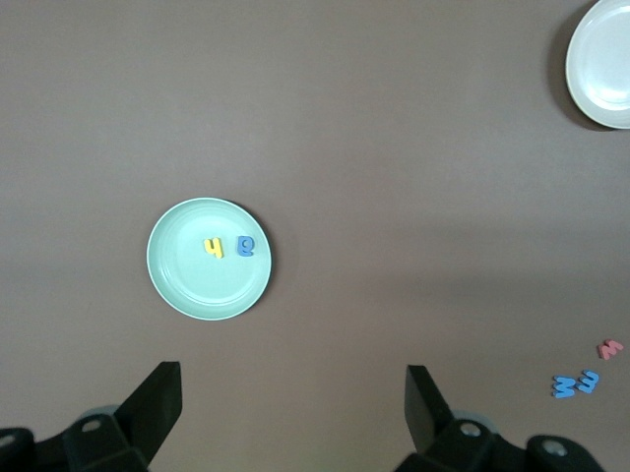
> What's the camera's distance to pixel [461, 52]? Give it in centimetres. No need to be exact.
58 cm
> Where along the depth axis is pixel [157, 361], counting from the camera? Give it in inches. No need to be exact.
26 in
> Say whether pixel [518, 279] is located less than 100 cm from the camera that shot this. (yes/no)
yes
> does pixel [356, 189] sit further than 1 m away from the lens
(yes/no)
no
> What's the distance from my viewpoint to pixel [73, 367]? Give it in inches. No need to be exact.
26 in
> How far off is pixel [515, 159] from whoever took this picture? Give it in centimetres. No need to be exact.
60 cm
